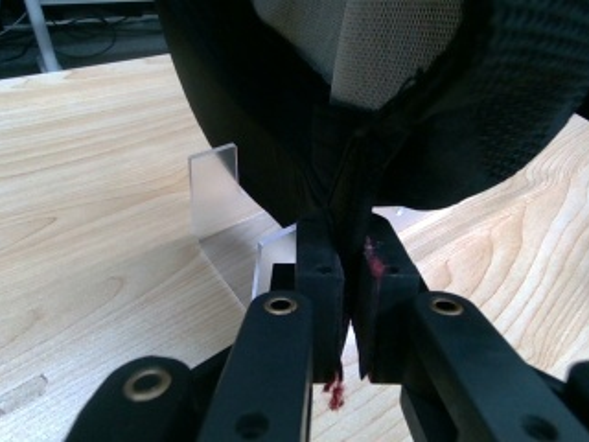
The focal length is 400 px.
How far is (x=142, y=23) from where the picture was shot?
74.03 inches

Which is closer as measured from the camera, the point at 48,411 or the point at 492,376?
the point at 492,376

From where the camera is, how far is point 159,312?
219 mm

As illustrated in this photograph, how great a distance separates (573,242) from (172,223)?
30.2cm

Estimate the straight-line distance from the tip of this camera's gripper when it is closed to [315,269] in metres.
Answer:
0.033

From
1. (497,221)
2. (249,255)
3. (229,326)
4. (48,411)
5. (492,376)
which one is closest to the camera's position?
(492,376)

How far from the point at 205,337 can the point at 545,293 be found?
8.88 inches

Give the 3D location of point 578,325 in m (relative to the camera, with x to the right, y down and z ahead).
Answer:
(0.184, 0.067, 0.254)

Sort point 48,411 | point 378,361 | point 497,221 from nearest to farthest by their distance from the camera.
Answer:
1. point 378,361
2. point 48,411
3. point 497,221

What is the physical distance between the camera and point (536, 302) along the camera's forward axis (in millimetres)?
261

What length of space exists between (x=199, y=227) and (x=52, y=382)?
0.108m

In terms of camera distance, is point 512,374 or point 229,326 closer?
point 512,374

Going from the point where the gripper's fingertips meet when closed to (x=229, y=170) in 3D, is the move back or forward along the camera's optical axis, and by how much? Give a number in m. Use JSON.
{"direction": "forward", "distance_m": 0.113}

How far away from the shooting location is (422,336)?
0.226ft

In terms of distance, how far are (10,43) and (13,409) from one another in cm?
187.2

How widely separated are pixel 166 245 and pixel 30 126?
0.526 ft

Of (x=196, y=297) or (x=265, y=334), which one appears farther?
(x=196, y=297)

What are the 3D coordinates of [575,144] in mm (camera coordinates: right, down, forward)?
(292, -80, 409)

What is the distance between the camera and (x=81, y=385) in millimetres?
188

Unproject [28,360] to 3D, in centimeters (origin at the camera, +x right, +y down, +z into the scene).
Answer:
(-12.8, 6.7, 19.2)

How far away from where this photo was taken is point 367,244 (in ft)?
0.304

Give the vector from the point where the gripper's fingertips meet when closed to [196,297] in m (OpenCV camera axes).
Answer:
(-0.067, 0.036, 0.114)

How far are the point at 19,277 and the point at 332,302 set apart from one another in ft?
0.698

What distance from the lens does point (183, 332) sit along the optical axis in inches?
8.38

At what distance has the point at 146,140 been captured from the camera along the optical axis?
31.4 centimetres

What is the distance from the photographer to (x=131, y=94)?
1.156 feet

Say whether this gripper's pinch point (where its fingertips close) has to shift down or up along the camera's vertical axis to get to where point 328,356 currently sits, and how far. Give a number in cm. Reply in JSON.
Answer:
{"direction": "down", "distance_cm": 2.0}
